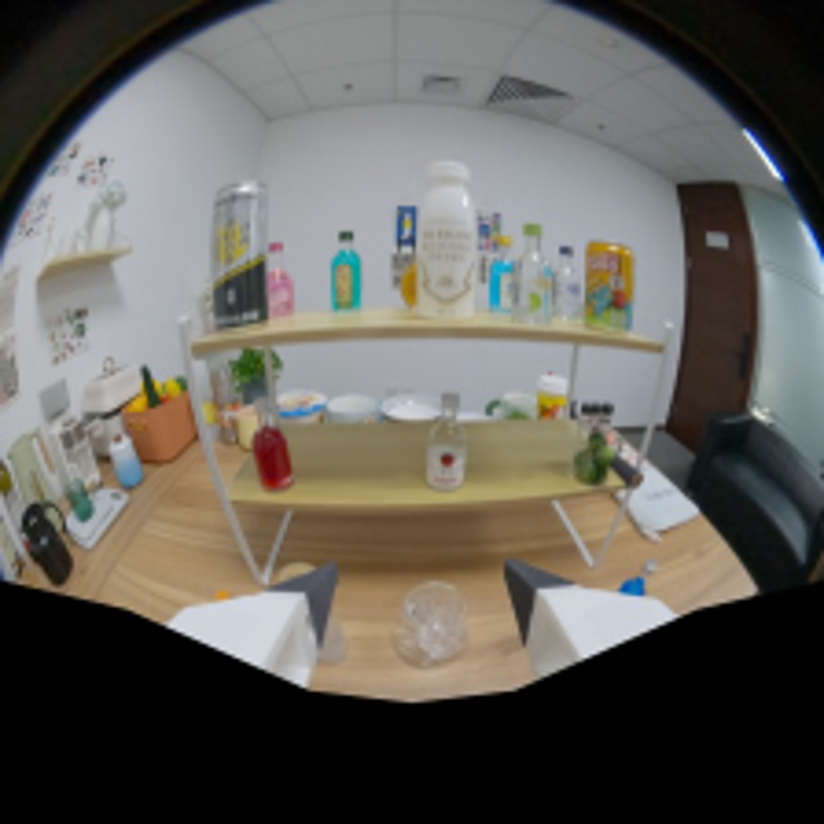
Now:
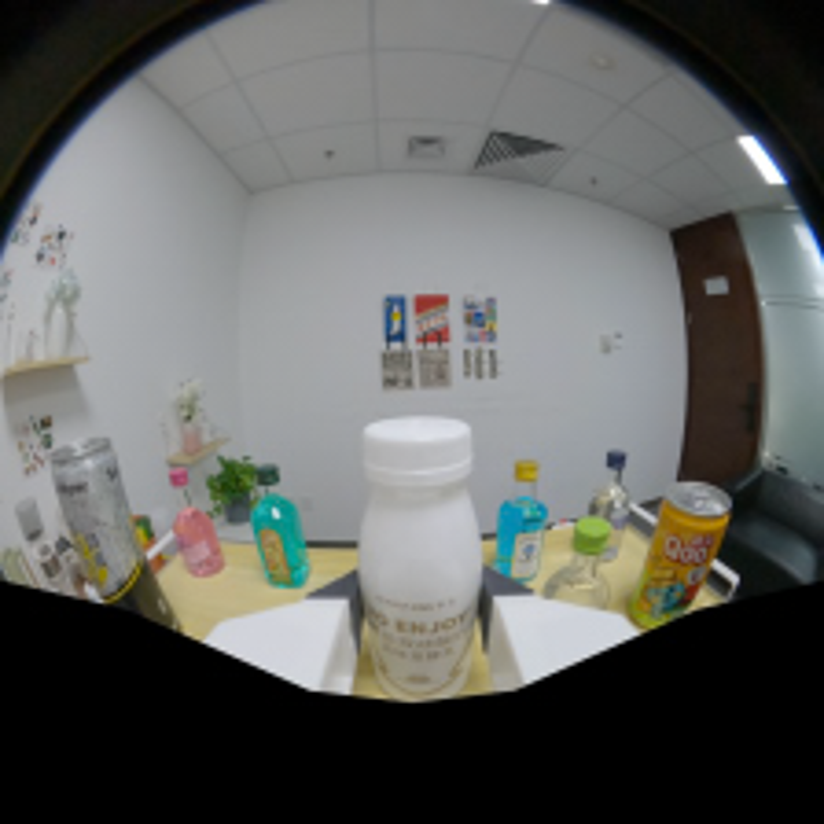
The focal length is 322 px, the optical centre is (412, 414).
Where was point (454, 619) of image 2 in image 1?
[464, 233]
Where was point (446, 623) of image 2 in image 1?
[461, 234]
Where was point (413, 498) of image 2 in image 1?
[447, 180]
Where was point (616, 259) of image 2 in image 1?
[619, 196]
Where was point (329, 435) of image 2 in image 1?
hidden
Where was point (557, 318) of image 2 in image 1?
[559, 238]
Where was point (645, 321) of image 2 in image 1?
[645, 256]
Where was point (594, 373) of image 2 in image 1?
hidden
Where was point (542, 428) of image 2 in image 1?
hidden
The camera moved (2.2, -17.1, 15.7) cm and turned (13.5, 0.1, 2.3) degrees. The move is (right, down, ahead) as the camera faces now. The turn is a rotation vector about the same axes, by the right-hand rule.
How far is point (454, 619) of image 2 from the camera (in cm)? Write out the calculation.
Same point in image 1: (464, 233)
Lens distortion: too large to triangulate
Depth by eye ≈ 10.5 cm
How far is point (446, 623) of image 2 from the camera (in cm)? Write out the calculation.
Same point in image 1: (461, 234)
Lens distortion: too large to triangulate
Depth by eye ≈ 10.4 cm
